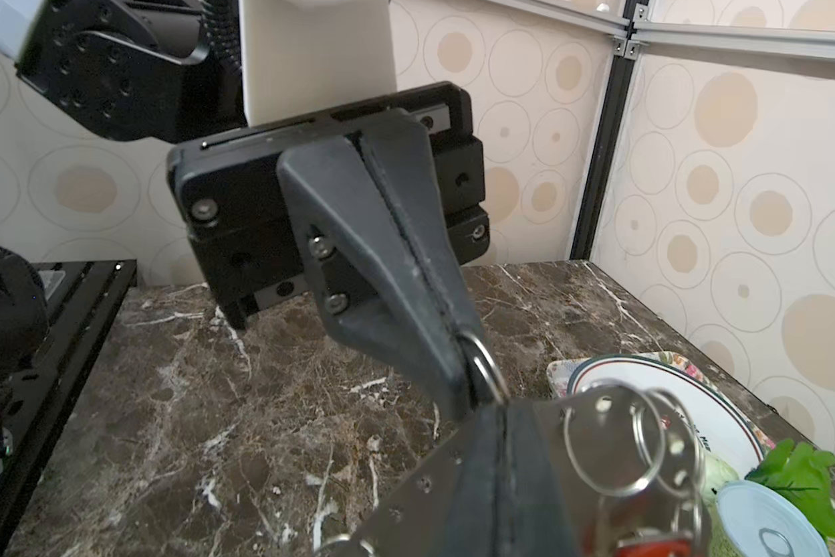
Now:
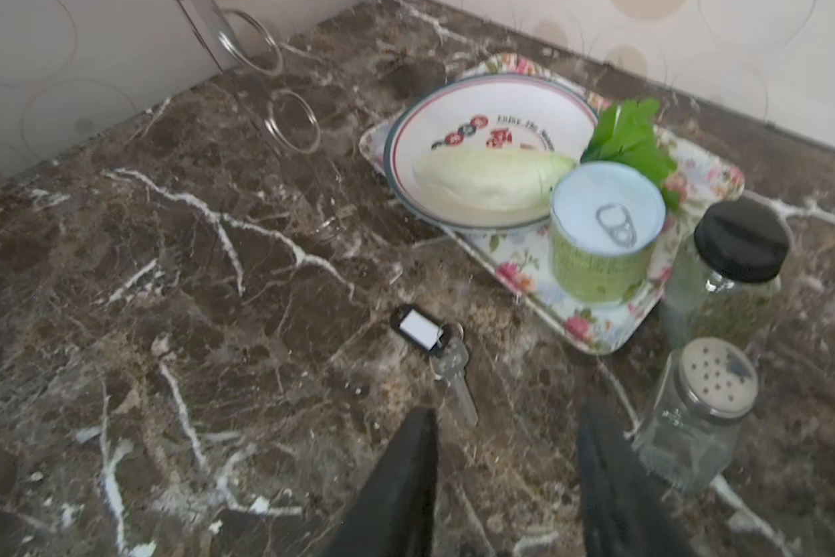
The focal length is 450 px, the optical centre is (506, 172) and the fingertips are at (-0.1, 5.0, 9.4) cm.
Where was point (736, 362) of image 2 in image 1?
out of view
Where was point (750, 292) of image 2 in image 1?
out of view
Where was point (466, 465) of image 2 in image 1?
out of view
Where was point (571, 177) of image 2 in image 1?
[735, 487]
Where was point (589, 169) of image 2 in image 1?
[755, 488]
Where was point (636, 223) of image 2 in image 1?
out of view
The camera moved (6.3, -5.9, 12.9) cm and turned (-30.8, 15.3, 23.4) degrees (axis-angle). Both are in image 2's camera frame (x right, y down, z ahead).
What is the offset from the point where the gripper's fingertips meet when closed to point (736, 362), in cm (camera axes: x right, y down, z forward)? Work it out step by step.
Match in image 1: out of view, so can't triangulate
Estimated depth ≈ 20.0 cm
Right of the camera ≈ 10.2 cm
Down from the camera ≈ 7.9 cm
Offset = (right, down, depth) − fingertips = (10.2, 7.9, 20.0) − (-0.1, 5.0, 9.4) = (10.3, 2.9, 10.6) cm
Is that point where the fingertips would close? no
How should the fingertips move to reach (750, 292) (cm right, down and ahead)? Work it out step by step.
Match in image 1: out of view, so can't triangulate
Estimated depth ≈ 22.8 cm
Right of the camera ≈ 12.4 cm
Down from the camera ≈ 5.7 cm
Offset = (right, down, depth) − fingertips = (12.4, 5.7, 22.8) − (-0.1, 5.0, 9.4) = (12.5, 0.7, 13.4) cm
Is that point where the fingertips would close? no
